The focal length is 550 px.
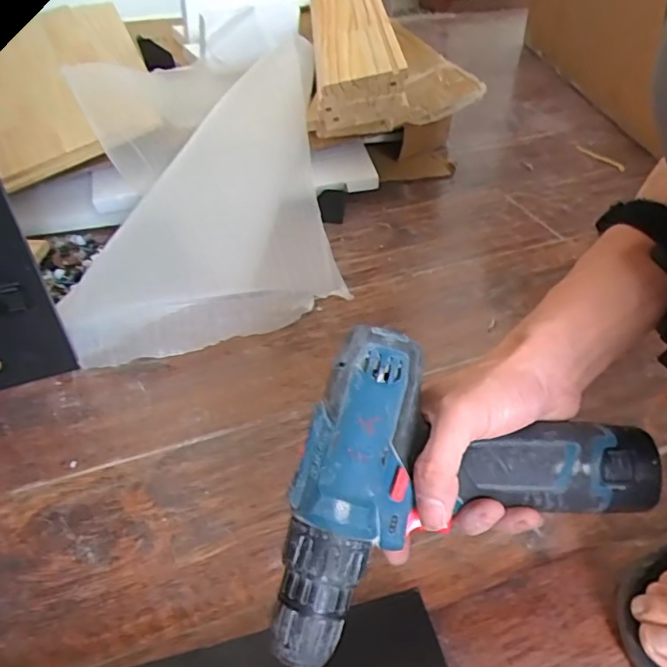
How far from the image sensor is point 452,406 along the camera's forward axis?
28.7 cm

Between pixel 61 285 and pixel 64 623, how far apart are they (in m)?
0.412

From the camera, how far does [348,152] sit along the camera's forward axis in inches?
33.76

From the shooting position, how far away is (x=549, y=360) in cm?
30.6

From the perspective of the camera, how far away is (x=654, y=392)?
1.801 feet

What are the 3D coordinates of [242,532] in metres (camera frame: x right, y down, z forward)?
(-0.073, 0.160, 0.442)

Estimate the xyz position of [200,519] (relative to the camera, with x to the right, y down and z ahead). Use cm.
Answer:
(-10.9, 15.2, 45.0)

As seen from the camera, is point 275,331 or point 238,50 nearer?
point 275,331

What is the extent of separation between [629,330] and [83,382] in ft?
1.612

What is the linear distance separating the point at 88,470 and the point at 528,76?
1.286 m

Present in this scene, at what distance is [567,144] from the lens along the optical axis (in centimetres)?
100.3

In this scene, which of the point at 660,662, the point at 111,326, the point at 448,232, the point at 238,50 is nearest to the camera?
the point at 660,662

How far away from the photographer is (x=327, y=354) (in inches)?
23.43

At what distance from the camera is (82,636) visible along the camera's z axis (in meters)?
0.382

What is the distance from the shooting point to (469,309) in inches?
25.66

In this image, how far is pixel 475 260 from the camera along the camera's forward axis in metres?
0.733

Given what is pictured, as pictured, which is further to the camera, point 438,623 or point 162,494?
point 162,494

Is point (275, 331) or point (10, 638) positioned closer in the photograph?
point (10, 638)

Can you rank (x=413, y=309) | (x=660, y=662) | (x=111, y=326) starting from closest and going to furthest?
1. (x=660, y=662)
2. (x=111, y=326)
3. (x=413, y=309)

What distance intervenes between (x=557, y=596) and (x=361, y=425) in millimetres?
235

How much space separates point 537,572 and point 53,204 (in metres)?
0.727

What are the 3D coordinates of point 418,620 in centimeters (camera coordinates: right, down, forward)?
(5.7, 19.2, 36.8)

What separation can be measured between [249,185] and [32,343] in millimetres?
339
